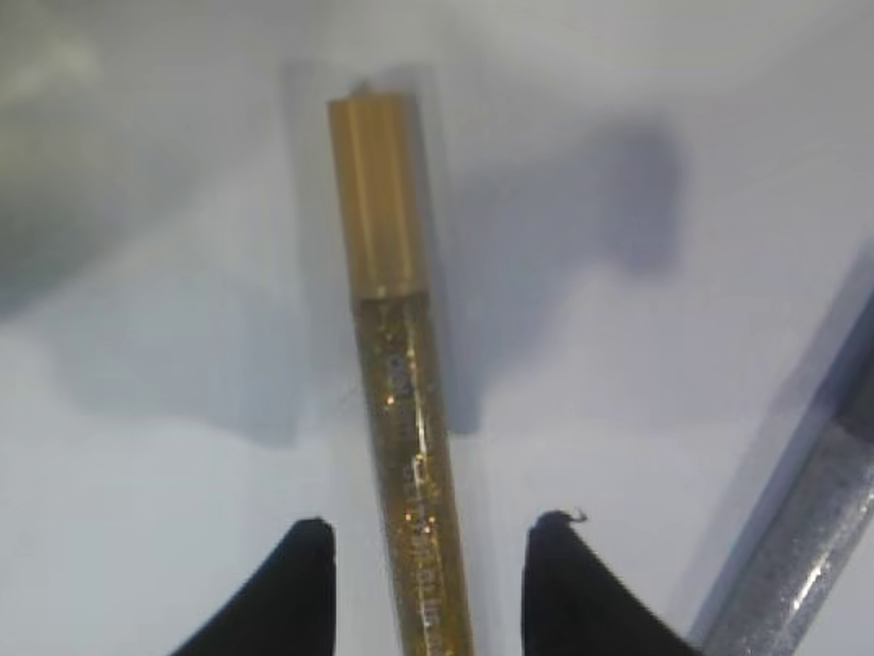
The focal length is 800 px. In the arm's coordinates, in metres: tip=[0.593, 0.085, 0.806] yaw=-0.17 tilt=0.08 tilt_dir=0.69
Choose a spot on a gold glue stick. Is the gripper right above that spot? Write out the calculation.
Gold glue stick: pixel (371, 137)
Spot straight below the gripper: (418, 475)
Error right in the image ≈ -0.008 m
Error up in the image ≈ 0.063 m
Image right, in the arm's axes = (cos(yaw), sin(yaw)) = (cos(-0.17), sin(-0.17)) = (0.986, -0.169)
Image up, in the arm's axes = (-sin(yaw), cos(yaw)) = (0.169, 0.986)
Move = error right × image right + error up × image up = -0.008 × (0.986, -0.169) + 0.063 × (0.169, 0.986) = (0.003, 0.063) m
New position = tip + move = (0.593, 0.085) + (0.003, 0.063) = (0.596, 0.148) m
Length of the move = √(0.003² + 0.063²) = 0.063 m
Lined up (within 0.02 m)? 0.063 ≥ 0.02, so no
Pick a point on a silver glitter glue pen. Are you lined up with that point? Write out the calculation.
Silver glitter glue pen: pixel (778, 593)
Spot straight below the gripper: (418, 475)
Error right in the image ≈ 0.075 m
Error up in the image ≈ -0.028 m
Image right, in the arm's axes = (cos(yaw), sin(yaw)) = (cos(-0.17), sin(-0.17)) = (0.986, -0.169)
Image up, in the arm's axes = (-sin(yaw), cos(yaw)) = (0.169, 0.986)
Move = error right × image right + error up × image up = 0.075 × (0.986, -0.169) + (-0.028) × (0.169, 0.986) = (0.069, -0.040) m
New position = tip + move = (0.593, 0.085) + (0.069, -0.040) = (0.662, 0.045) m
Length of the move = √(0.069² + (-0.040)²) = 0.080 m
Lined up (within 0.02 m)? 0.080 ≥ 0.02, so no
